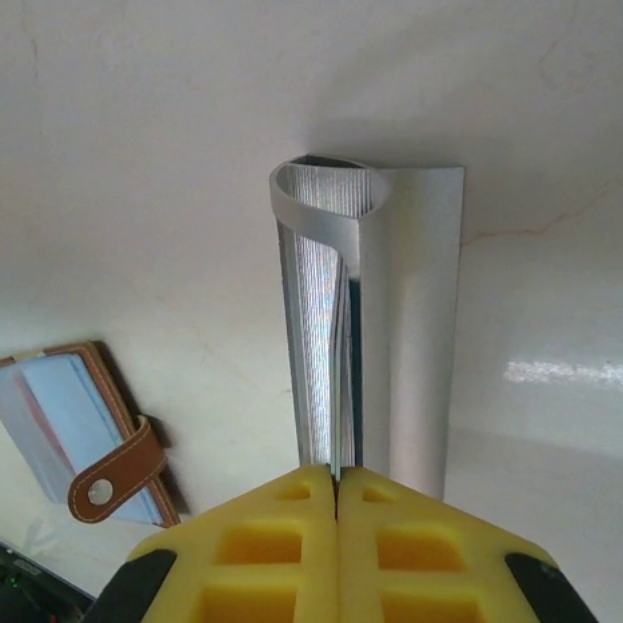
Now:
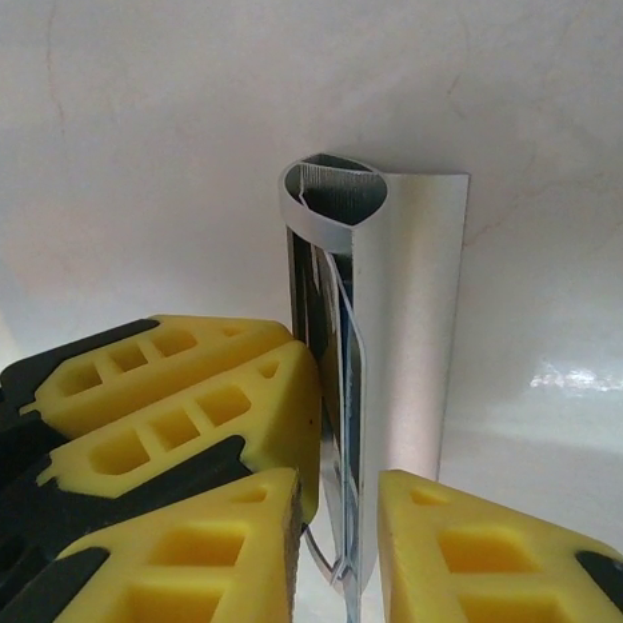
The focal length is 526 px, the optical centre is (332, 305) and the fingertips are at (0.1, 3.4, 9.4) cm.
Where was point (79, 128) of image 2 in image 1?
[58, 70]
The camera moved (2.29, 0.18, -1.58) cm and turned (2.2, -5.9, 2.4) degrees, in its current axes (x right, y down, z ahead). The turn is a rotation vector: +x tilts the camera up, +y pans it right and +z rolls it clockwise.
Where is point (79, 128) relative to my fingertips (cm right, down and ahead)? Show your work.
Same point in image 1: (58, 70)
Lens distortion: small
Without the rotation = (58, 70) rotated by (-2.2, 5.9, -2.4) degrees = (119, 114)
Disparity in x = 119 - 79 = 40 px
Pixels from centre = 119 - 332 = -213 px
Depth = (focal length × move right - pixels from centre × move ahead) / disparity = (526 × 2.29 - (-213) × (-1.58)) / 40 = (1204.54 - 336.54) / 40 = 868 / 40 = 21.7 cm
Right of the camera = (x - centre x) × depth / focal length = (79 - 332) × 21.7 / 526 = -10.4 cm
Down from the camera = (y - centre y) × depth / focal length = (128 - 305) × 21.7 / 526 = -7.3 cm
Offset = (right, down, depth) - fingertips = (-10.4, -7.3, 21.7) - (0.1, 3.4, 9.4) = (-10.5, -10.7, 12.3) cm
Between the fingers? no
